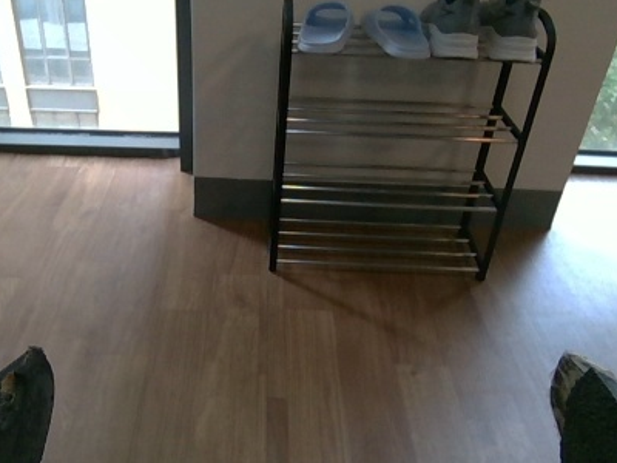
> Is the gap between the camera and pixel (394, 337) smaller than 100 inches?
Yes.
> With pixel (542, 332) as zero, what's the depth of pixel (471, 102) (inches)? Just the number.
7
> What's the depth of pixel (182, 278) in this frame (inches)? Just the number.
49
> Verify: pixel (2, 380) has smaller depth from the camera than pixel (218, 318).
Yes.
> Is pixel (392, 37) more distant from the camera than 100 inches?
No.
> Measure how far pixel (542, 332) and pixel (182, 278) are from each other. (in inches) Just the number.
27
